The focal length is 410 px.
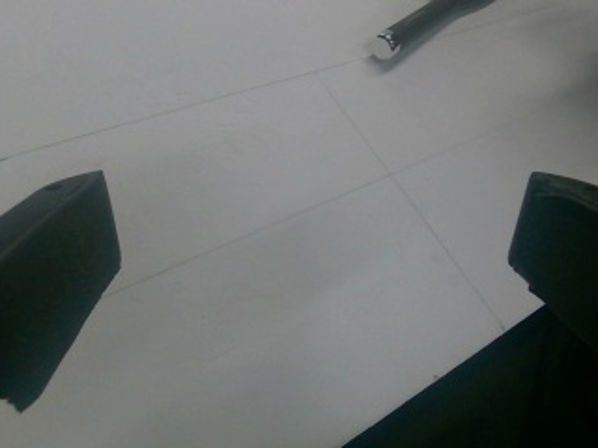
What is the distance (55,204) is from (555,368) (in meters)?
0.24

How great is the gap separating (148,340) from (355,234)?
0.12 metres

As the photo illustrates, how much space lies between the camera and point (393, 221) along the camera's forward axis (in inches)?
9.29

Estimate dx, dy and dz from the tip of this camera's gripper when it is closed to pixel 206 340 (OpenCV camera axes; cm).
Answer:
(-4.4, 5.8, 7.6)

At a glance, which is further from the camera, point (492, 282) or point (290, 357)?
point (492, 282)

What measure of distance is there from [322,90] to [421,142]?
75mm

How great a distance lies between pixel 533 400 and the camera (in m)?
0.20

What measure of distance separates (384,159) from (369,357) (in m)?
0.12

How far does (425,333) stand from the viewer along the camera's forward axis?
8.18 inches

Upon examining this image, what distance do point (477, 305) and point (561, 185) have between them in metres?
0.16

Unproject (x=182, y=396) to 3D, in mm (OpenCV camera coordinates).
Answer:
(-50, 74, 171)

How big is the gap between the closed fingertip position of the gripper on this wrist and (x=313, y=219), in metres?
0.12

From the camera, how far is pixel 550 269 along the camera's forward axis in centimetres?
8.2

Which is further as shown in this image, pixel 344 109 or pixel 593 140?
pixel 593 140

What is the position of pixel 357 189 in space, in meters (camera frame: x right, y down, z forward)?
(0.035, -0.020, 0.241)

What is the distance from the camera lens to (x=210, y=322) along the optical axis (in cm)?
18.8

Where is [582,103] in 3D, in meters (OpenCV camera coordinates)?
(0.222, -0.095, 0.322)

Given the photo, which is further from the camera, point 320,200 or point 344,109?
point 344,109

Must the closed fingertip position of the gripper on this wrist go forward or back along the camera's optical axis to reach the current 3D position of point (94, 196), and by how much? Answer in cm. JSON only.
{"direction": "back", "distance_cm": 2.9}

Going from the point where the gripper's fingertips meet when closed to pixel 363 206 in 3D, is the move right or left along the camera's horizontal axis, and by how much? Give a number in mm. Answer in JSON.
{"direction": "right", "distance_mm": 35}

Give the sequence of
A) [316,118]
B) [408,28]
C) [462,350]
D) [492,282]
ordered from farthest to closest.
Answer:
1. [408,28]
2. [316,118]
3. [492,282]
4. [462,350]

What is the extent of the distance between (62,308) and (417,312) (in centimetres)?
17.9

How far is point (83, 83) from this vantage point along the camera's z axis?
0.780 ft

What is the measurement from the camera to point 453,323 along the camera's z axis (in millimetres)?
213

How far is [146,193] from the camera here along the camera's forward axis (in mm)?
212

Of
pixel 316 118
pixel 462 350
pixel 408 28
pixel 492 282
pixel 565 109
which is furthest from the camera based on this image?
pixel 565 109

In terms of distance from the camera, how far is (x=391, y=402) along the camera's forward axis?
18.8cm
